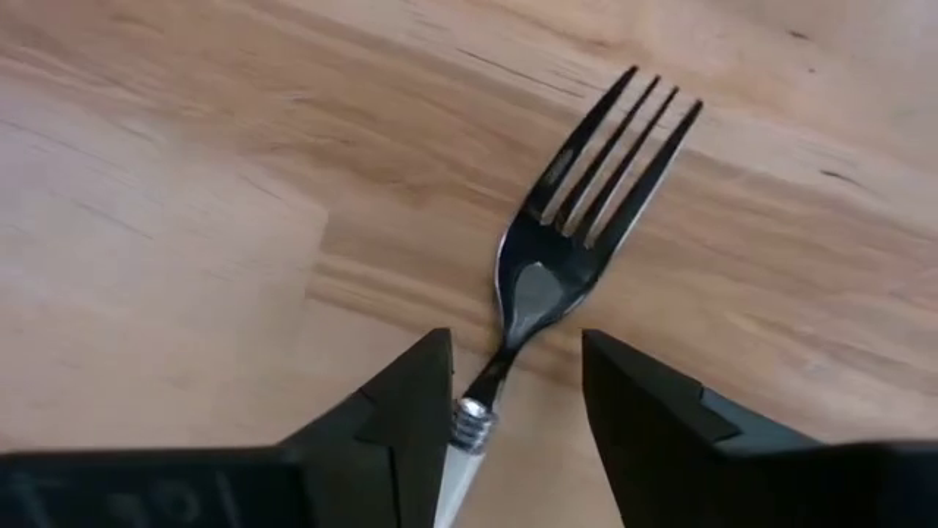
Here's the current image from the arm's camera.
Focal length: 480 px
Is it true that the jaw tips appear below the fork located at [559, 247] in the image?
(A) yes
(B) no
(A) yes
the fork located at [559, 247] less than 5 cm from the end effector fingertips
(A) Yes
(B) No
(A) Yes
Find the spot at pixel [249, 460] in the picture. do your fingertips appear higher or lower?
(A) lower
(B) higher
(B) higher
